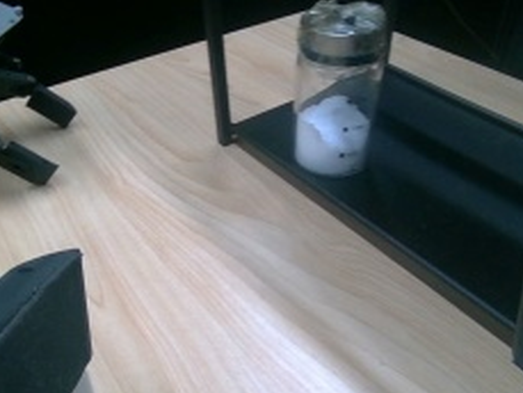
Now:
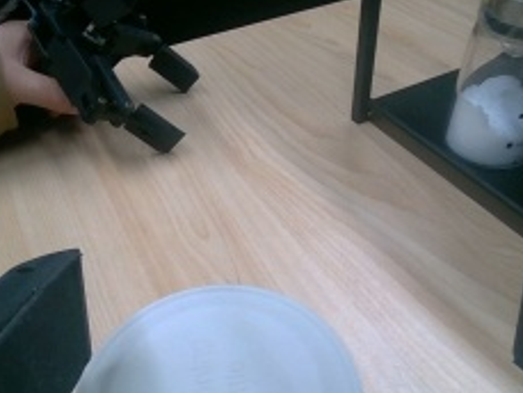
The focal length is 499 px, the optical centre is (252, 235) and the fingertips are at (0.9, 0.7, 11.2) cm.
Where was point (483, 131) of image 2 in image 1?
[318, 145]
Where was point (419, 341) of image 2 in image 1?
[261, 332]
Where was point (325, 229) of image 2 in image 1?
[184, 243]
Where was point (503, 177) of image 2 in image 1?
[342, 183]
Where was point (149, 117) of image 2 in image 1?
[20, 153]
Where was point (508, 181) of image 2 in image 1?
[345, 187]
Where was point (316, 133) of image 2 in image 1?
[185, 157]
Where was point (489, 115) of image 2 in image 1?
[321, 131]
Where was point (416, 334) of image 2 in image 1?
[258, 328]
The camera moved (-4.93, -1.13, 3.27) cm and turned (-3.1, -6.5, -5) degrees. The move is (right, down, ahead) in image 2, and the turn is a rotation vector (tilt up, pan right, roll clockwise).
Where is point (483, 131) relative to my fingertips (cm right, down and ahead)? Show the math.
In image 1: (318, 145)
Lens distortion: small
With the camera's turn undone = (318, 145) rotated by (3.1, 6.5, 5) degrees = (387, 123)
Disparity in x = 387 − 483 = -96 px
Pixels from centre = 387 − 252 = 135 px
Depth = (focal length × move right − pixels from centre × move ahead) / disparity = (499 × (-4.93) − 135 × 3.27) / (-96) = (-2460.07 − 441.45) / (-96) = -2901.52 / (-96) = 30.2 cm
Right of the camera = (x − centre x) × depth / focal length = (483 − 252) × 30.2 / 499 = 14.0 cm
Down from the camera = (y − centre y) × depth / focal length = (131 − 235) × 30.2 / 499 = -6.3 cm
Offset = (right, down, depth) − fingertips = (14.0, -6.3, 30.2) − (0.9, 0.7, 11.2) = (13.1, -7.0, 19.0) cm
Between the fingers? no
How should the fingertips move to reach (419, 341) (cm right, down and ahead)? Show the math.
In image 1: (261, 332)
Lens distortion: small
With the camera's turn undone = (261, 332) rotated by (3.1, 6.5, 5) degrees = (310, 308)
Disparity in x = 310 − 419 = -109 px
Pixels from centre = 310 − 252 = 58 px
Depth = (focal length × move right − pixels from centre × move ahead) / disparity = (499 × (-4.93) − 58 × 3.27) / (-109) = (-2460.07 − 189.66) / (-109) = -2649.73 / (-109) = 24.3 cm
Right of the camera = (x − centre x) × depth / focal length = (419 − 252) × 24.3 / 499 = 8.1 cm
Down from the camera = (y − centre y) × depth / focal length = (341 − 235) × 24.3 / 499 = 5.2 cm
Offset = (right, down, depth) − fingertips = (8.1, 5.2, 24.3) − (0.9, 0.7, 11.2) = (7.2, 4.5, 13.1) cm
Between the fingers? no
